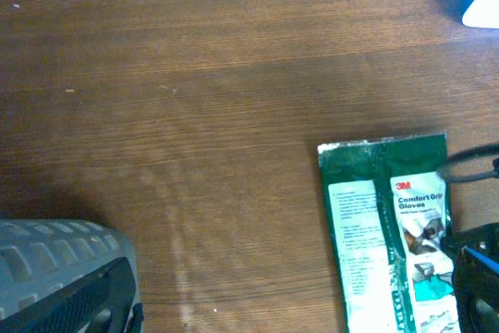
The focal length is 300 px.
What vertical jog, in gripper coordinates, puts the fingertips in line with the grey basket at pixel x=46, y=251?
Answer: 0.082 m down
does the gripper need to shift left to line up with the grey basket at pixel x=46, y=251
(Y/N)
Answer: Y
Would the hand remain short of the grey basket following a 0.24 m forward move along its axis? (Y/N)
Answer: N
